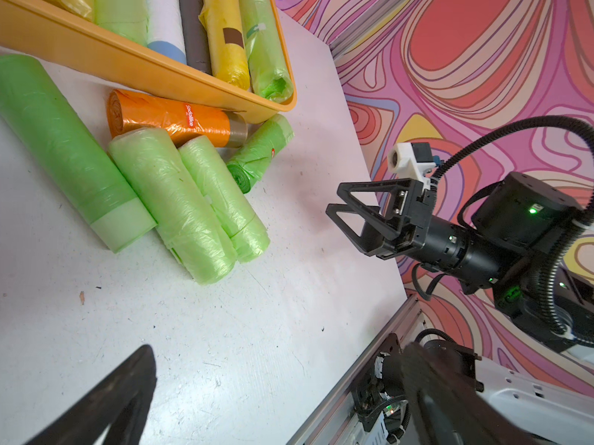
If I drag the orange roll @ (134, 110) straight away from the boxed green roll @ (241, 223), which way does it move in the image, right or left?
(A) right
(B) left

(B)

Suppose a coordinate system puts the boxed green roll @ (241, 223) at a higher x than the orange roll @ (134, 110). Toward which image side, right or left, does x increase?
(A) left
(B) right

(B)

